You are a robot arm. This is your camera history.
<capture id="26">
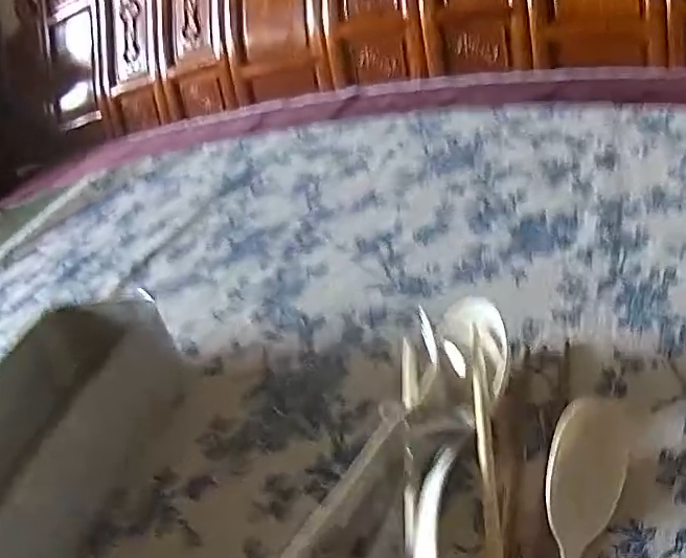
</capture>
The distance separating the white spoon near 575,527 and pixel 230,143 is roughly 0.697 m.
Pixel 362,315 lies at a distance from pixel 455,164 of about 0.225 m.
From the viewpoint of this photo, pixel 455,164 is 0.555 m away.
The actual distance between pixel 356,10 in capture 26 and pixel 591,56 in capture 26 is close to 0.506 m.
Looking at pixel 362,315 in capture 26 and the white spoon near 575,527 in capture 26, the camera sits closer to the white spoon near 575,527 in capture 26.
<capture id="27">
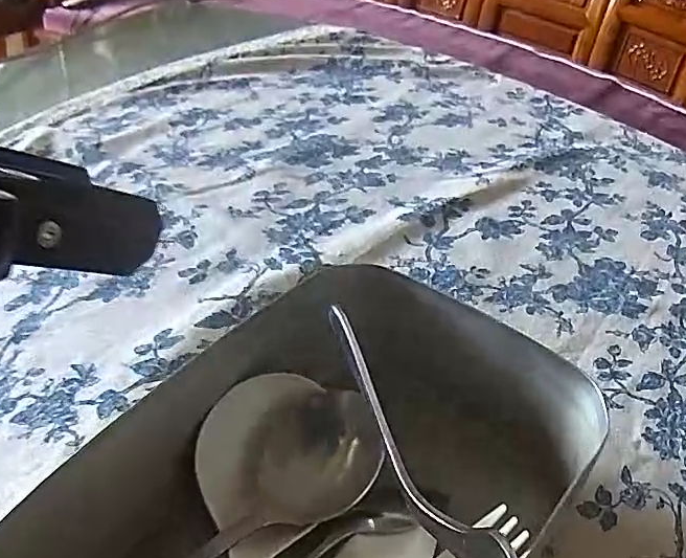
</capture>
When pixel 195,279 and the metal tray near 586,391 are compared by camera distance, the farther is pixel 195,279.
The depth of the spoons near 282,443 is 0.215 m.
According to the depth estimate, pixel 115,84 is 0.585 m from the camera.
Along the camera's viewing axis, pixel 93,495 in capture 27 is 0.181 m out.
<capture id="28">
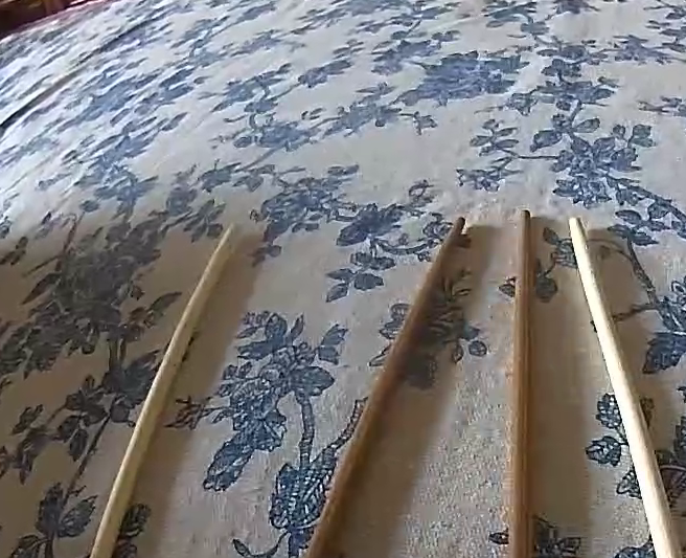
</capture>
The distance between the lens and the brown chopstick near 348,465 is 0.148 m.
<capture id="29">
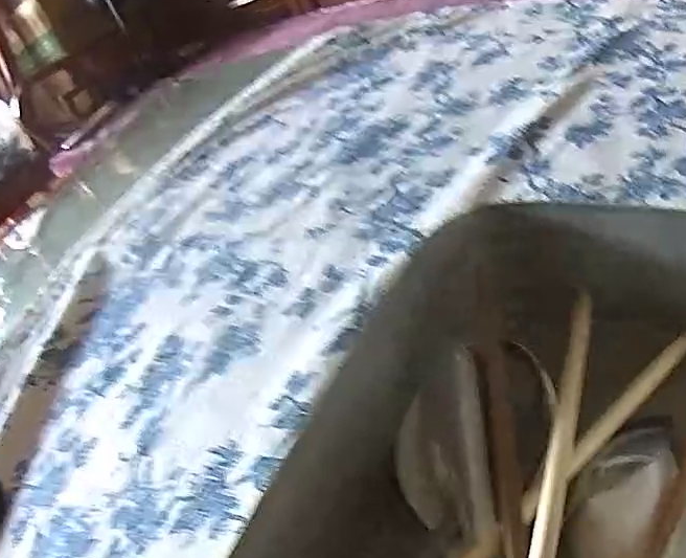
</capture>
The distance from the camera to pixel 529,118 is 0.363 m.
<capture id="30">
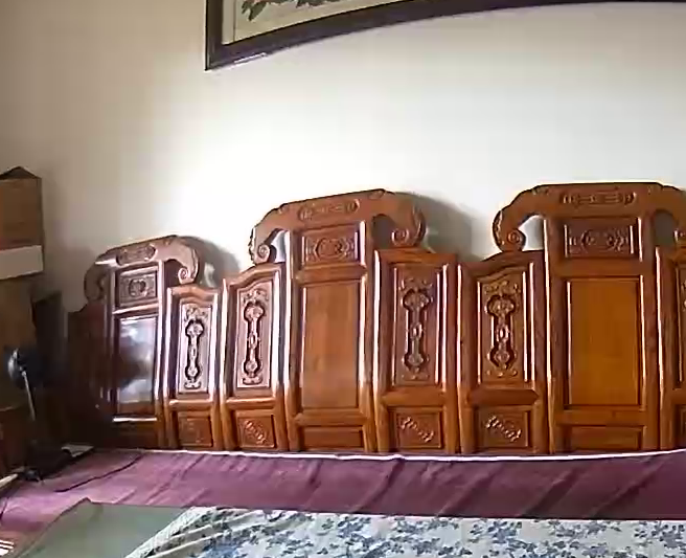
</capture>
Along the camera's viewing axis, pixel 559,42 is 1.528 m out.
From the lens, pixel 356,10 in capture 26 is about 1.343 m away.
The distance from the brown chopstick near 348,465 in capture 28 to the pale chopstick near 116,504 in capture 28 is 0.063 m.
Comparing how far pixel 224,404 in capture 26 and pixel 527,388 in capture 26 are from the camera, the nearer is pixel 527,388 in capture 26.
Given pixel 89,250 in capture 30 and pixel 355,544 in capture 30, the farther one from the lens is pixel 89,250 in capture 30.
